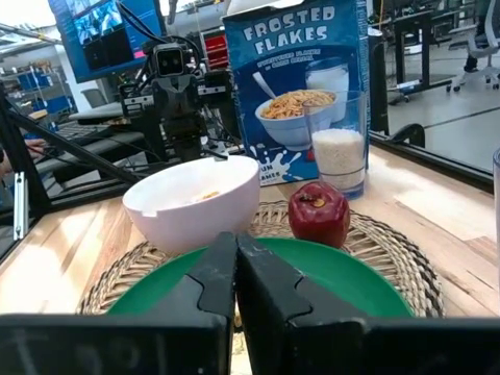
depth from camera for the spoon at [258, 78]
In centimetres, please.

55.1 cm from the camera.

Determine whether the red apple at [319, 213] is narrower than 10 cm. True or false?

True.

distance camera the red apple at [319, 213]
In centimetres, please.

I'd say 33.3 cm.

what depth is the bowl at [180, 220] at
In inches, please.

That's 14.7 in.

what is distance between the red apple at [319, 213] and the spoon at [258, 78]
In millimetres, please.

About 299 mm apart.

